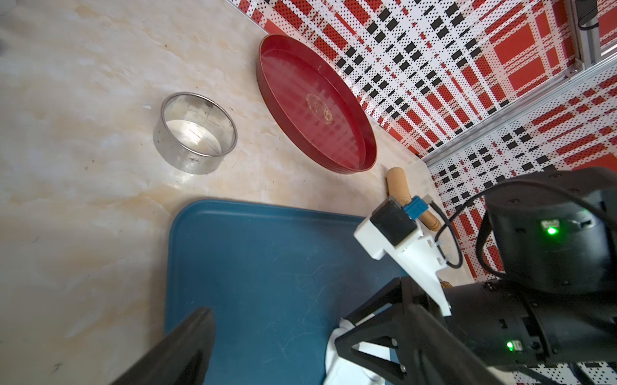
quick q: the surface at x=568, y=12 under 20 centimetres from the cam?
Nope
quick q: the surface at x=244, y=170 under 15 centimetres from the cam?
Nope
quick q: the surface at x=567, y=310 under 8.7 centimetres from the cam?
Nope
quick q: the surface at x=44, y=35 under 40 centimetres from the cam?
Yep
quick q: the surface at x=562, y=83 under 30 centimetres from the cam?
Nope
